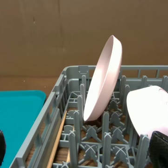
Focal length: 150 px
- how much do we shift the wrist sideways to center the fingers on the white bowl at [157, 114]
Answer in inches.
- 4.7 inches right.
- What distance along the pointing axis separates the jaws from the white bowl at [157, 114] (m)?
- 0.114 metres.
